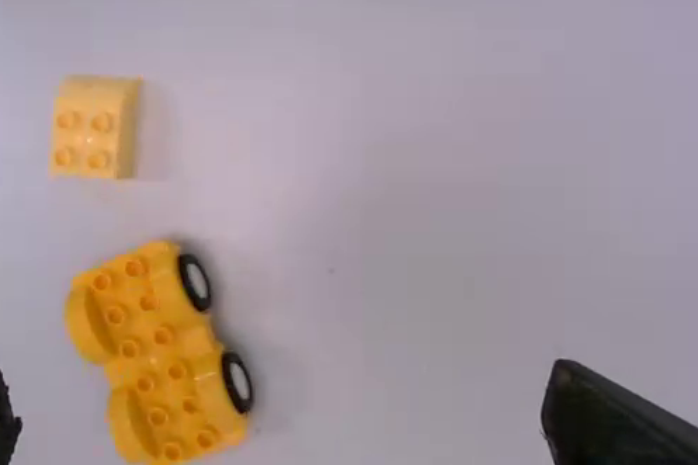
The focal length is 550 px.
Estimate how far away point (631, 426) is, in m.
0.072
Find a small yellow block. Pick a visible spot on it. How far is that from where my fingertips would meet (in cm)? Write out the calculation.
Where the fingertips would meet: pixel (278, 395), depth: about 9.5 cm
Small yellow block: pixel (96, 108), depth: about 24.1 cm
Forward = object depth - fingertip depth = 24.1 - 9.5 = 14.6 cm
Right of the fingertips: about -7.9 cm
Down from the fingertips: about -7.2 cm
Total distance = sqrt(forward^2 + right^2 + down^2) = sqrt(14.6^2 + (-7.9)^2 + (-7.2)^2) = 18.1 cm
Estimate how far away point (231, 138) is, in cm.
25.3
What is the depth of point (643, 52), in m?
0.226
